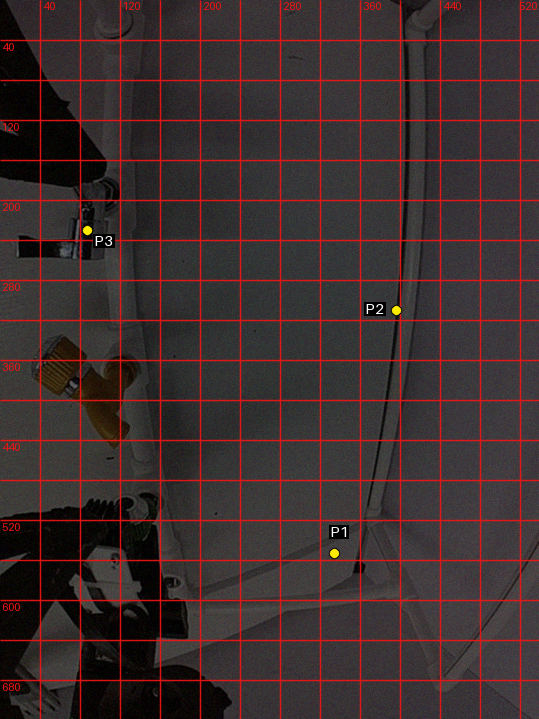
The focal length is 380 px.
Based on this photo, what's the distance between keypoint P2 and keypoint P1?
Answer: 0.492 metres
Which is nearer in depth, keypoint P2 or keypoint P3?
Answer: keypoint P3
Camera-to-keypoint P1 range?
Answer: 0.692 metres
